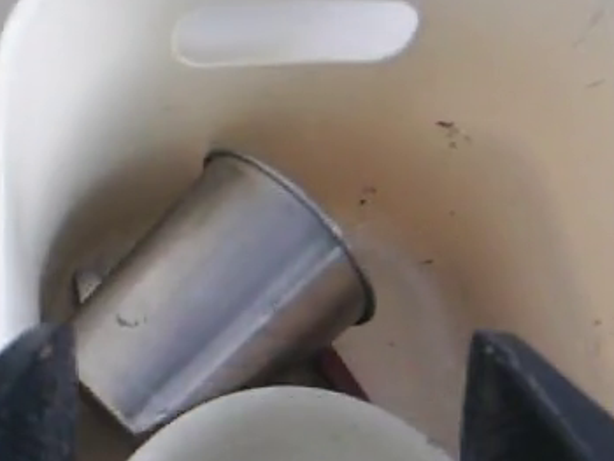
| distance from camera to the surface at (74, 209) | 27.9 cm |
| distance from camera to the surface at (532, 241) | 29.1 cm |
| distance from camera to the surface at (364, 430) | 26.0 cm |
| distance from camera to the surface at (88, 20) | 21.8 cm |
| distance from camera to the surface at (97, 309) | 25.9 cm |
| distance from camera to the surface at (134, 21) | 23.3 cm |
